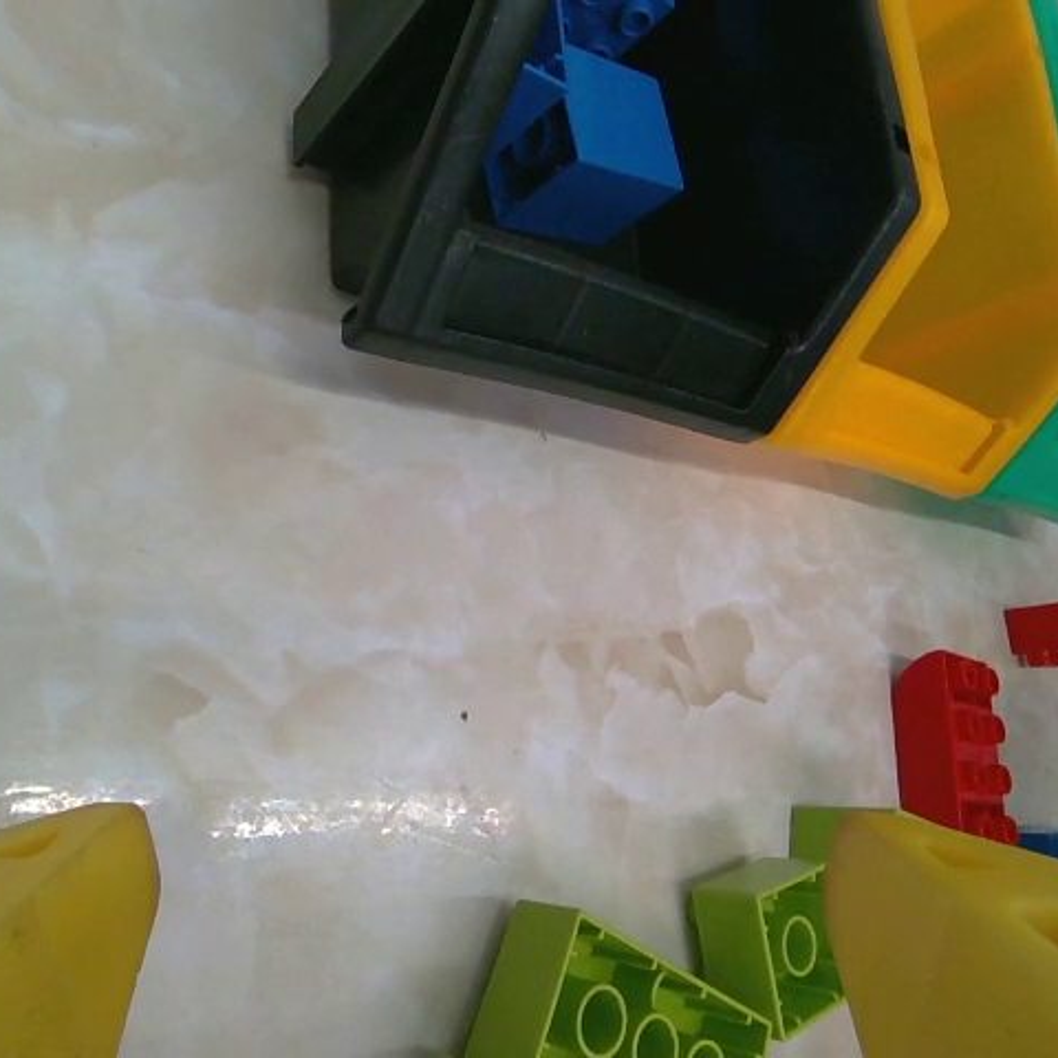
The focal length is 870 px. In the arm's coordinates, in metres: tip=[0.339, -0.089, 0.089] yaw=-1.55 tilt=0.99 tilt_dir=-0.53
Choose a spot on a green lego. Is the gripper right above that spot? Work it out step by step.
Green lego: at (574, 990)
Spot straight below the gripper: (217, 842)
Error right in the picture ≈ 0.065 m
Error up in the picture ≈ -0.026 m
Picture right, in the arm's axes = (cos(yaw), sin(yaw)) = (cos(-1.55), sin(-1.55)) = (0.021, -1.000)
Picture up, in the arm's axes = (-sin(yaw), cos(yaw)) = (1.000, 0.021)
Move = error right × picture right + error up × picture up = 0.065 × (0.021, -1.000) + (-0.026) × (1.000, 0.021) = (-0.025, -0.066) m
Target = tip + move = (0.339, -0.089) + (-0.025, -0.066) = (0.314, -0.155) m
Length of the move = √((-0.025)² + (-0.066)²) = 0.071 m
Lined up (within 0.02 m)? 0.071 ≥ 0.02, so no
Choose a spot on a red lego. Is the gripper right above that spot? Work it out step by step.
Red lego: at (955, 783)
Spot straight below the gripper: (217, 842)
Error right in the picture ≈ 0.228 m
Error up in the picture ≈ 0.018 m
Picture right, in the arm's axes = (cos(yaw), sin(yaw)) = (cos(-1.55), sin(-1.55)) = (0.021, -1.000)
Picture up, in the arm's axes = (-sin(yaw), cos(yaw)) = (1.000, 0.021)
Move = error right × picture right + error up × picture up = 0.228 × (0.021, -1.000) + 0.018 × (1.000, 0.021) = (0.023, -0.228) m
Target = tip + move = (0.339, -0.089) + (0.023, -0.228) = (0.362, -0.317) m
Length of the move = √(0.023² + (-0.228)²) = 0.229 m
Lined up (within 0.02 m)? 0.229 ≥ 0.02, so no
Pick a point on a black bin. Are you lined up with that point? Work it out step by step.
Black bin: at (697, 325)
Spot straight below the gripper: (217, 842)
Error right in the picture ≈ 0.079 m
Error up in the picture ≈ 0.110 m
Picture right, in the arm's axes = (cos(yaw), sin(yaw)) = (cos(-1.55), sin(-1.55)) = (0.021, -1.000)
Picture up, in the arm's axes = (-sin(yaw), cos(yaw)) = (1.000, 0.021)
Move = error right × picture right + error up × picture up = 0.079 × (0.021, -1.000) + 0.110 × (1.000, 0.021) = (0.112, -0.077) m
Target = tip + move = (0.339, -0.089) + (0.112, -0.077) = (0.451, -0.166) m
Length of the move = √(0.112² + (-0.077)²) = 0.136 m
Lined up (within 0.02 m)? 0.136 ≥ 0.02, so no
